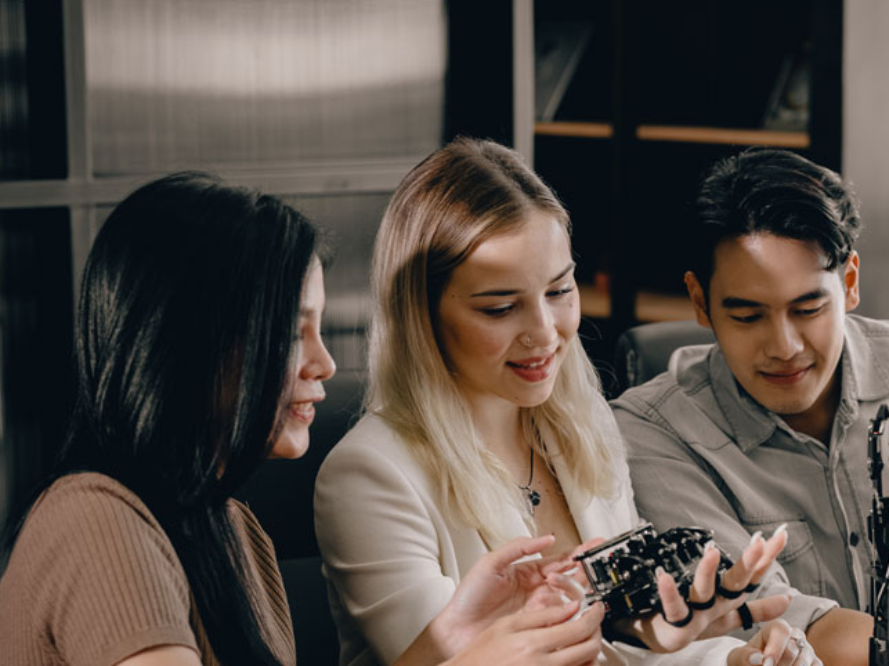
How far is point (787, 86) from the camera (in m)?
4.520
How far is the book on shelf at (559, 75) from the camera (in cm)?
481.6
